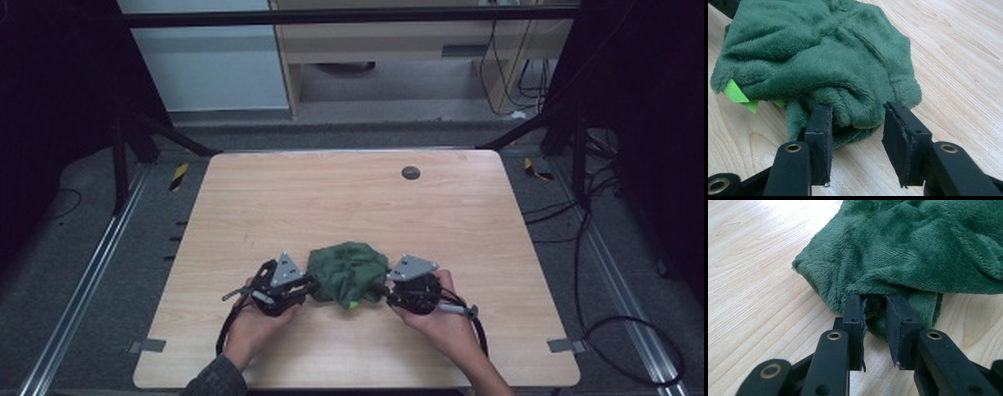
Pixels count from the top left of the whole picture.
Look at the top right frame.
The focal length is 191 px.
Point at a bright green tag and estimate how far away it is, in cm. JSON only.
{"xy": [738, 94], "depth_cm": 11.2}
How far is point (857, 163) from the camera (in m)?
0.14
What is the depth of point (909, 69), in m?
0.14
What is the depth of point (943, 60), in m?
0.22
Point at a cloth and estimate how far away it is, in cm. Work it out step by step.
Location: (824, 53)
Edge pixels: (712, 74), (914, 74)
Size in the image = 914 - 712 = 202 px
Real size ≈ 13.2 cm
Distance from the camera = focal length * real size / size in the image = 191 * 13.2 / 202 = 12.5 cm
